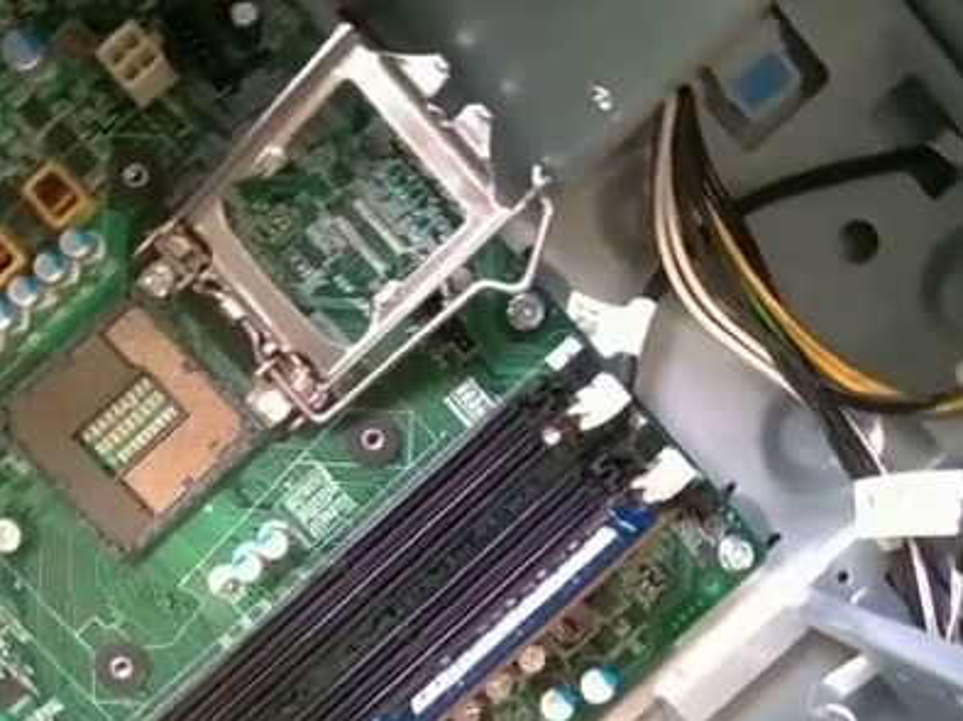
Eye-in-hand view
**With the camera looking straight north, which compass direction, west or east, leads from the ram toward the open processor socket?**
west

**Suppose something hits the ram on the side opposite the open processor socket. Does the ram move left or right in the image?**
left

